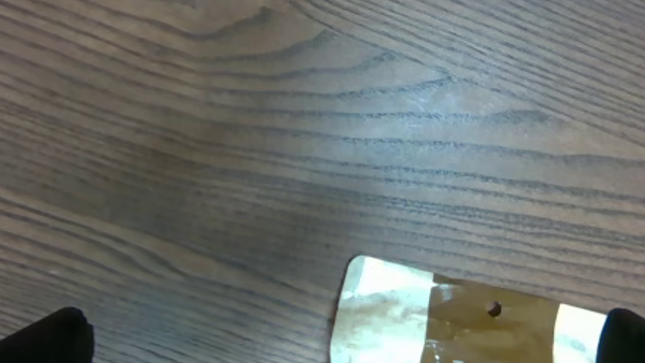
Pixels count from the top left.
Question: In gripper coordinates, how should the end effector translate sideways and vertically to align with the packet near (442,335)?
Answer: 5.4 centimetres right, 11.4 centimetres down.

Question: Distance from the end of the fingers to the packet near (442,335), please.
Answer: 16.9 centimetres.

